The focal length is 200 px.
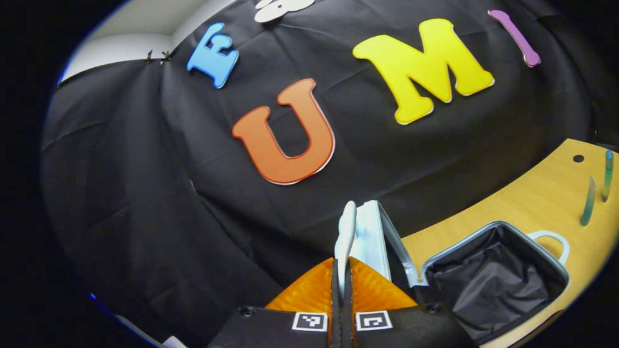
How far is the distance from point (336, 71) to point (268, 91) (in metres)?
0.222

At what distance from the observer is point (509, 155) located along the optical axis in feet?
1.265

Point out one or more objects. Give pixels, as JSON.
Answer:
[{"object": "table", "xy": [537, 195]}, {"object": "white handle", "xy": [345, 228]}]

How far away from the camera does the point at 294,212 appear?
61.7 centimetres

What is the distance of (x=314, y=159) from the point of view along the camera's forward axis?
1.870 feet

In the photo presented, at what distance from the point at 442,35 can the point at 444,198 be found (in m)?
0.584

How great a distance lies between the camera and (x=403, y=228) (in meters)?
0.554

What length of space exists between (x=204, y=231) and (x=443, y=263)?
764 mm

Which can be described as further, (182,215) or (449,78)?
(182,215)

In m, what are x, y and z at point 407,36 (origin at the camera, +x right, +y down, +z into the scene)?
(0.259, -0.460, 0.392)

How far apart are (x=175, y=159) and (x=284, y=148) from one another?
48.7cm

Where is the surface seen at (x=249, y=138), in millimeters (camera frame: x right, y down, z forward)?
(-198, -128, 618)

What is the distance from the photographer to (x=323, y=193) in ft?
1.920

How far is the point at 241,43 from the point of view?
546 mm

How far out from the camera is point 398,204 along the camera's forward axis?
53.6cm

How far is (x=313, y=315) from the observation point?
2.50 inches

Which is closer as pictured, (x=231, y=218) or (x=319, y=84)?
(x=319, y=84)
